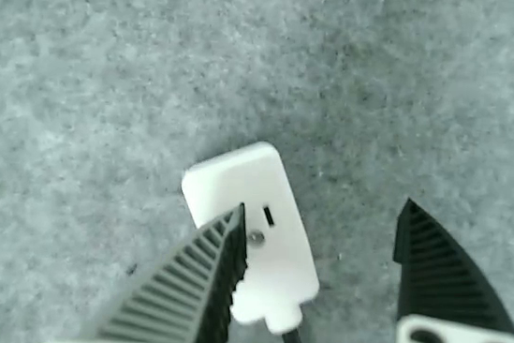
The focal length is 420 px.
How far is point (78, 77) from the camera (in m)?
0.129
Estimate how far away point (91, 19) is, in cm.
12.8
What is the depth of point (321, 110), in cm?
14.3
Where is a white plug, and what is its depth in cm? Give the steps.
Location: (248, 174)
Edges: (224, 155), (288, 331)
Size in the image = sqrt((288 - 224)^2 + (331 - 155)^2) = 187 px
Physical size ≈ 6.0 cm
Depth = focal length * physical size / size in the image = 420 * 6.0 / 187 = 13.5 cm
